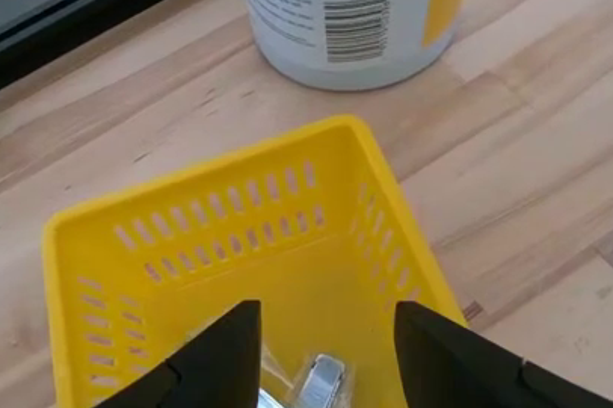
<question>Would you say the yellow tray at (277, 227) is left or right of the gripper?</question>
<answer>Left.</answer>
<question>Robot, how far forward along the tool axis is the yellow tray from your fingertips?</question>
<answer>8.6 cm.</answer>
